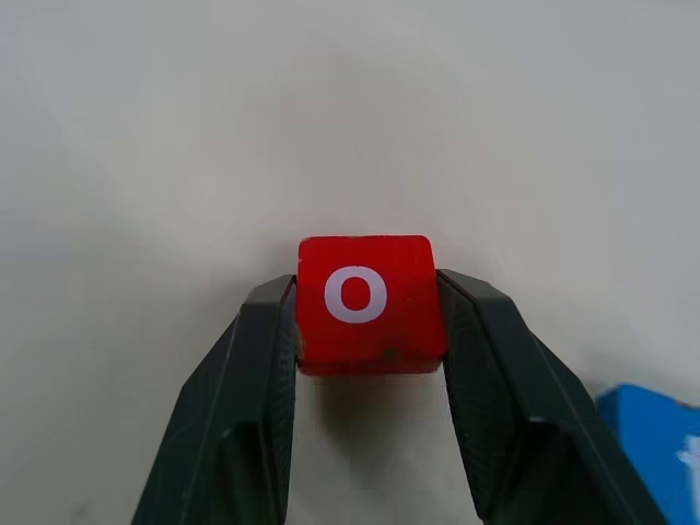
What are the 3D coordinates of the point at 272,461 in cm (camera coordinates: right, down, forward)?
(-1.0, 2.9, 6.3)

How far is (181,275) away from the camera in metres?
0.123

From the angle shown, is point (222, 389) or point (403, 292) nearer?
point (222, 389)

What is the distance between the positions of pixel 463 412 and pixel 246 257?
0.076m

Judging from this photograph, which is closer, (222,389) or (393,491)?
(222,389)

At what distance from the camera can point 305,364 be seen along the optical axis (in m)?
0.088

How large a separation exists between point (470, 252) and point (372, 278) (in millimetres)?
43

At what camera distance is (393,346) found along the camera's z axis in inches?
3.48

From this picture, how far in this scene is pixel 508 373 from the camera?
6.2 cm

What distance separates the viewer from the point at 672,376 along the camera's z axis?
105mm

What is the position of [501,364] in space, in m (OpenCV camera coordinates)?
(0.023, 0.015, 0.063)

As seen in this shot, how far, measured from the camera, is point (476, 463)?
7.1 cm

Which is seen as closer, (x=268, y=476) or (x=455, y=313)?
(x=268, y=476)

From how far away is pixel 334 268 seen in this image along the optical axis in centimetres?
9.8

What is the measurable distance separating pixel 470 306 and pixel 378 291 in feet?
0.079

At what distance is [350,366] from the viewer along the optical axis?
88mm

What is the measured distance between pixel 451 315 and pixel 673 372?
6.6cm

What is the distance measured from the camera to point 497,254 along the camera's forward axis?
0.125 m

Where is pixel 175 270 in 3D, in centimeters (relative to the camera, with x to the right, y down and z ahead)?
(-4.9, 0.2, 12.5)

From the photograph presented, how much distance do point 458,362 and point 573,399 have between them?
23 millimetres

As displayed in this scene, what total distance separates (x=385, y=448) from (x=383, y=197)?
0.248 feet
